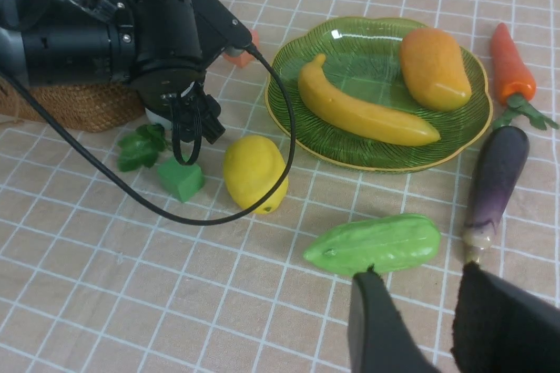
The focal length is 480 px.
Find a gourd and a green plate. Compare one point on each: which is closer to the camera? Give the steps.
Gourd: pixel (393, 243), depth ≈ 43.1 cm
Green plate: pixel (357, 41), depth ≈ 61.7 cm
Comparison: 43.1 < 61.7
Closer to the camera: gourd
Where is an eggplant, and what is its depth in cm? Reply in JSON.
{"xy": [505, 151], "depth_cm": 48.7}
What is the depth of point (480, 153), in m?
0.508
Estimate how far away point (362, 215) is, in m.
0.499
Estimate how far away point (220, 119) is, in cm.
59.4
